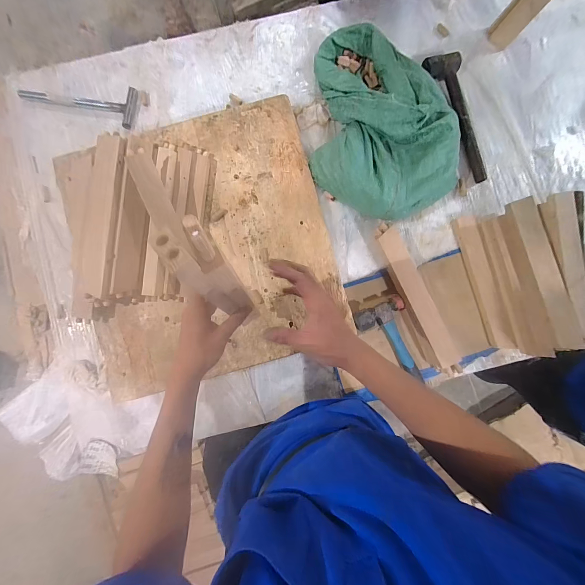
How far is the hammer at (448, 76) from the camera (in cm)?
69.4
